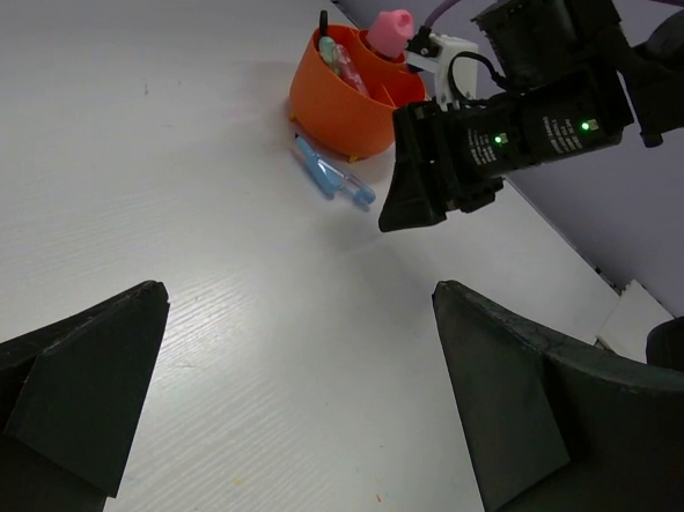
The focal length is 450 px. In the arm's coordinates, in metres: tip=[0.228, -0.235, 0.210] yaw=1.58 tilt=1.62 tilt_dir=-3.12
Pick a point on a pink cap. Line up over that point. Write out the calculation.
Pink cap: pixel (389, 35)
Where the gripper would land: (182, 458)
Error right in the picture ≈ 0.110 m
Error up in the picture ≈ 0.382 m
Picture right, in the arm's axes = (cos(yaw), sin(yaw)) = (cos(1.58), sin(1.58)) = (-0.009, 1.000)
Picture up, in the arm's axes = (-sin(yaw), cos(yaw)) = (-1.000, -0.009)
Move = error right · picture right + error up · picture up = 0.110 · (-0.009, 1.000) + 0.382 · (-1.000, -0.009) = (-0.383, 0.107) m
Goal = tip + move = (0.228, -0.235) + (-0.383, 0.107) = (-0.155, -0.128) m
Length of the move = √((-0.383)² + 0.107²) = 0.398 m
Already lined up (within 0.02 m)? 0.398 ≥ 0.02, so no
